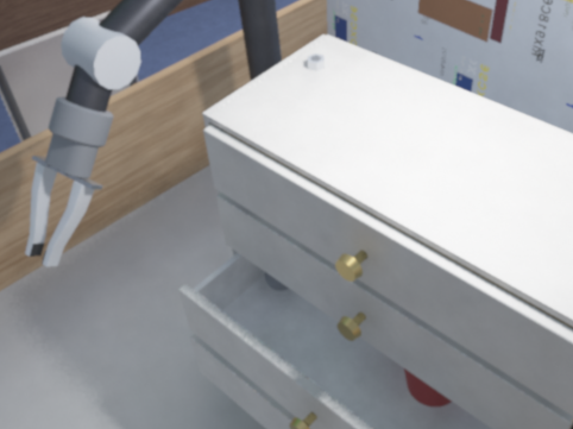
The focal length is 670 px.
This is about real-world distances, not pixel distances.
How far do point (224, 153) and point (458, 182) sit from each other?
0.821 ft

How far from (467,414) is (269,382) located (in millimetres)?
232

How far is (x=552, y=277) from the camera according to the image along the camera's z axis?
0.55m

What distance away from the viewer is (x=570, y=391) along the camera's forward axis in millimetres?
548

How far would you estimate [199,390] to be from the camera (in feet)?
3.48

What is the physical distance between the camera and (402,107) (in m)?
0.72

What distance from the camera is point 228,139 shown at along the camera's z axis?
0.72m

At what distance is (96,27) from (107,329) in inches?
21.30

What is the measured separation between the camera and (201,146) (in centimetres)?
140.2

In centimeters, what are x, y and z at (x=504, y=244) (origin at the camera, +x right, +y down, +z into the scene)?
(18.5, 2.5, 57.4)

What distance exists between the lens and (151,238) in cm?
130.5

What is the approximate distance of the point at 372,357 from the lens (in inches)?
33.18

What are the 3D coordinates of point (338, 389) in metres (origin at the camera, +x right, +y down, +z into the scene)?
(0.062, 0.211, 0.814)

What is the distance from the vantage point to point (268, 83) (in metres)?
0.77

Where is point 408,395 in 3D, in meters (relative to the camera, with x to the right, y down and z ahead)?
(0.145, 0.215, 0.803)
